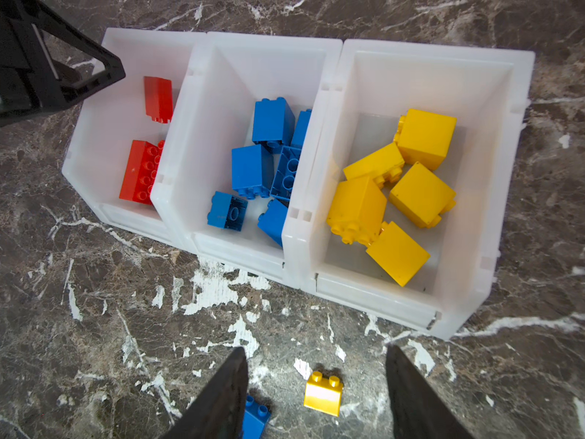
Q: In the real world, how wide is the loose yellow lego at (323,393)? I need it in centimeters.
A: Side to side, the width of the loose yellow lego at (323,393) is about 3.1 cm.
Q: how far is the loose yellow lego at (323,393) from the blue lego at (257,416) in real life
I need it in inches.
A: The vector from the blue lego at (257,416) to the loose yellow lego at (323,393) has a length of 2.7 in.
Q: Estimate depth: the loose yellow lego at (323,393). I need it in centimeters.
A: From where the picture was taken, the loose yellow lego at (323,393) is about 21.4 cm away.
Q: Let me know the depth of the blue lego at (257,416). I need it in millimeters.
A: The blue lego at (257,416) lies at roughly 227 mm from the camera.
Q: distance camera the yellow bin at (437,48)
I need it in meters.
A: Seen from the camera, the yellow bin at (437,48) lies at a depth of 0.162 m.
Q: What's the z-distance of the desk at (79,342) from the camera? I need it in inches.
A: The range from the camera to the desk at (79,342) is 11.9 in.
